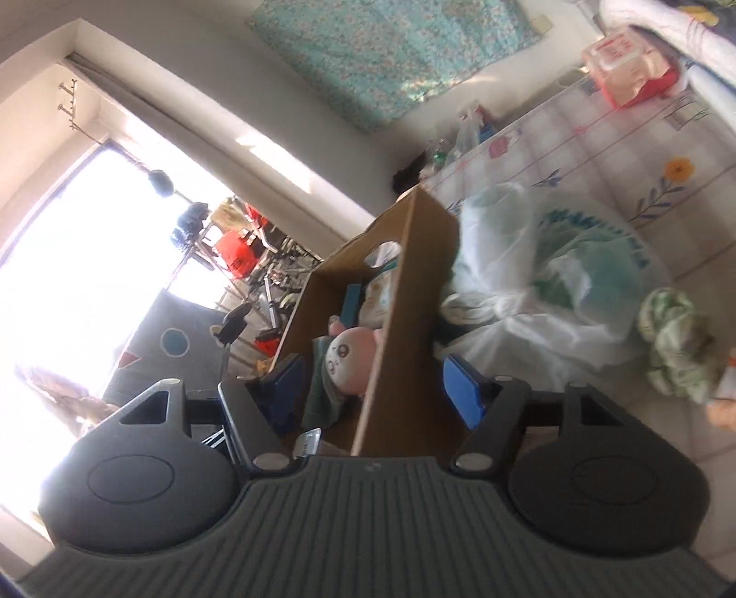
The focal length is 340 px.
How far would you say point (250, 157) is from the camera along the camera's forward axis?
1.727 metres

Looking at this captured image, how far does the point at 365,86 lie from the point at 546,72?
105.3 centimetres

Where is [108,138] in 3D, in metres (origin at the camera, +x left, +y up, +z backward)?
(2.661, 1.439, -2.457)

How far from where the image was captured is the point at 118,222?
2.383 meters

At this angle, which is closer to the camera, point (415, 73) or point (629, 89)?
point (629, 89)

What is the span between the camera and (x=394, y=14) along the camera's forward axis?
4.699 ft

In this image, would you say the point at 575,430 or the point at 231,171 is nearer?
the point at 575,430

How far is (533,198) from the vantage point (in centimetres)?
29.7

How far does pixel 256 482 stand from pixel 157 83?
2126 mm

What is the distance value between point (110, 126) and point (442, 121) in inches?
120.88

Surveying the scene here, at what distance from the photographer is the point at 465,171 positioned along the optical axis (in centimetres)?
65.0

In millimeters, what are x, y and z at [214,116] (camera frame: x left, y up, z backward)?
(851, 883, -1549)

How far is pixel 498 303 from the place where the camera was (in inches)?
10.07

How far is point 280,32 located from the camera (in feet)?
5.344

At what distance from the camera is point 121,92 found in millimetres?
1403

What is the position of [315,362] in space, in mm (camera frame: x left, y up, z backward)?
(95, -134, -553)

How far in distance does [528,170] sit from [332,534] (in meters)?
0.544

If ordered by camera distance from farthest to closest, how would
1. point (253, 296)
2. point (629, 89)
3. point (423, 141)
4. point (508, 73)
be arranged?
point (253, 296)
point (423, 141)
point (508, 73)
point (629, 89)

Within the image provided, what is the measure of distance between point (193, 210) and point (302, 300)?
2.221 meters

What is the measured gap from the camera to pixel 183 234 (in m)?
2.330

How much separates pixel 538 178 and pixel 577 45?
1.619 metres

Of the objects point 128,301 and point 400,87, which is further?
point 128,301

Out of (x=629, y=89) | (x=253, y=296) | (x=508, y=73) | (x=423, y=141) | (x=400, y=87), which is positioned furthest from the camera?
(x=253, y=296)
